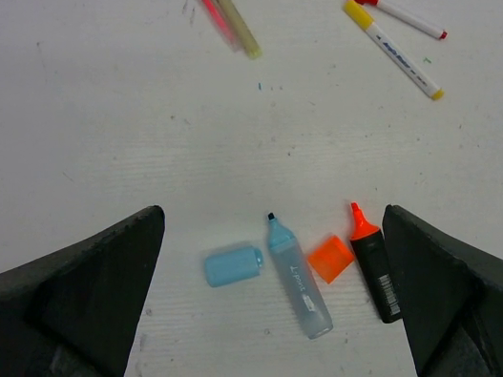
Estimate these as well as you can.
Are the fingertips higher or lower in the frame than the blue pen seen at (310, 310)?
Higher
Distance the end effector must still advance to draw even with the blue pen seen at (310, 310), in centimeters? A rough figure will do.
Around 2 cm
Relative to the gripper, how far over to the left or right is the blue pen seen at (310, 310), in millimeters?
18 mm right
